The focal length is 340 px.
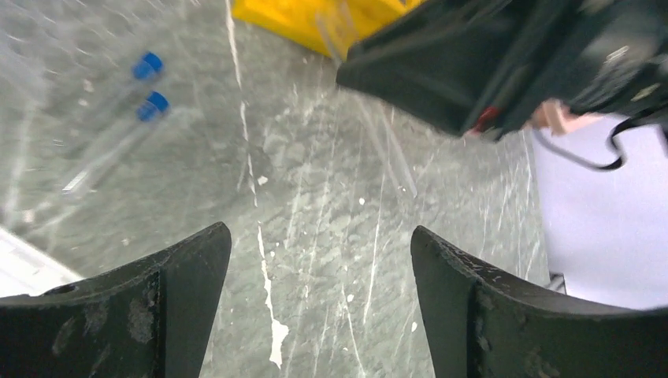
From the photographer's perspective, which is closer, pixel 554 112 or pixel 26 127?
pixel 26 127

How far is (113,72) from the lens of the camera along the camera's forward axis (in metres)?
0.21

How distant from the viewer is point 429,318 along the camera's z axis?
11.8 centimetres

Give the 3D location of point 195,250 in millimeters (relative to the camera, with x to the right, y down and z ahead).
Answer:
(-45, 19, 111)

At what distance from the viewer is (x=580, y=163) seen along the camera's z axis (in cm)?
64.9

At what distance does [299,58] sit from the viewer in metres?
0.31

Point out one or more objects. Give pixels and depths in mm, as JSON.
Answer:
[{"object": "blue-capped tubes", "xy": [118, 138], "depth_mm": 213}]

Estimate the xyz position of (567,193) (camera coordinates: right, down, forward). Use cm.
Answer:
(46.9, 0.4, 67.3)

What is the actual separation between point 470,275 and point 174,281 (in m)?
0.08

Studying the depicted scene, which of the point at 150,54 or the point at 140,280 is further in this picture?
the point at 150,54

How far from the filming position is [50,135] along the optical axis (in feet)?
0.63

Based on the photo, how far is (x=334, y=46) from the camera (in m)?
0.32

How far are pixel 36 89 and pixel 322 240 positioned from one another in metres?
0.22

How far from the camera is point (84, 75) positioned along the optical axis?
204mm

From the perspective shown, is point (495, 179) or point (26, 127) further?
point (495, 179)

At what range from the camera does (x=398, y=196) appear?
0.38m

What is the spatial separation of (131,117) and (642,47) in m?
0.27

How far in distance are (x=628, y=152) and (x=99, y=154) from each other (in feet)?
2.53
